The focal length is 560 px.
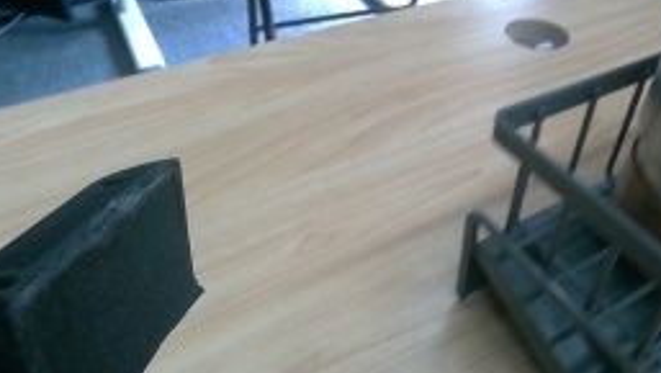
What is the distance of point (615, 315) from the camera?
202 millimetres

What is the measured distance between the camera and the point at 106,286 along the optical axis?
0.244 ft

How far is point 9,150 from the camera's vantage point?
0.342 metres

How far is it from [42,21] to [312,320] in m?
1.820

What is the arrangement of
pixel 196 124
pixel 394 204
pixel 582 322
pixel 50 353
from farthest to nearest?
pixel 196 124 > pixel 394 204 > pixel 582 322 > pixel 50 353

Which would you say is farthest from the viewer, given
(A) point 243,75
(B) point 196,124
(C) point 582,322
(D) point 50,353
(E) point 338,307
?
(A) point 243,75

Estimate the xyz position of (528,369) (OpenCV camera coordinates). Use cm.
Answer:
(8.1, 7.4, 22.1)

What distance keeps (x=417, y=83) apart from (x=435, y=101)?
0.025m

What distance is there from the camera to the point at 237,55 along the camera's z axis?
1.342ft

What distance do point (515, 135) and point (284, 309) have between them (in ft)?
0.434

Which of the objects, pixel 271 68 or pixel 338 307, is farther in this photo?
pixel 271 68

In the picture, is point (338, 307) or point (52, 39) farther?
point (52, 39)

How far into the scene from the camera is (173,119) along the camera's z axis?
0.355 meters

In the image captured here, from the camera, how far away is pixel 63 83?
1517mm

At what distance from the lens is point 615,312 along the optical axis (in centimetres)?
20.2

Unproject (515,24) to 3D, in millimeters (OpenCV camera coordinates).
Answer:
(150, -131, 433)

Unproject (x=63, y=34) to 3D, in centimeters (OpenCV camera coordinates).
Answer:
(-76.3, -44.0, 169.9)

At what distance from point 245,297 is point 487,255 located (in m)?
0.109

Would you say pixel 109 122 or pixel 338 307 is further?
pixel 109 122

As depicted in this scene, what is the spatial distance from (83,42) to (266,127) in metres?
1.517

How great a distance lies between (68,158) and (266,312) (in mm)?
162

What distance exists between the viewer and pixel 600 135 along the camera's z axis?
12.82 inches

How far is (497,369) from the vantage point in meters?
0.222
